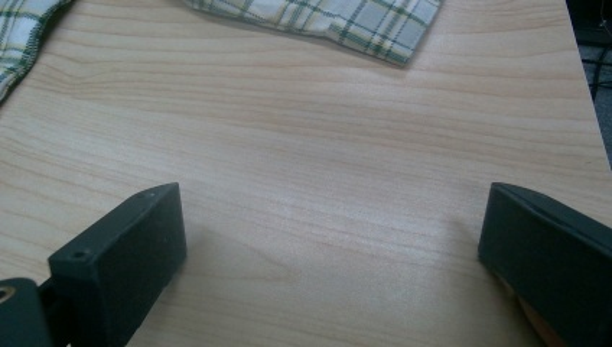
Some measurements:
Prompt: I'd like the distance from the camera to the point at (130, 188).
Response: 108 millimeters

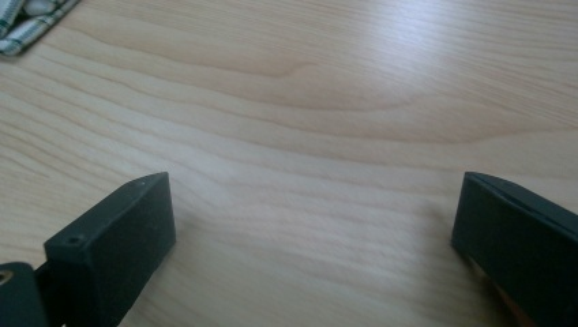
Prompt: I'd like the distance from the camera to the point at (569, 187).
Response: 105 millimeters

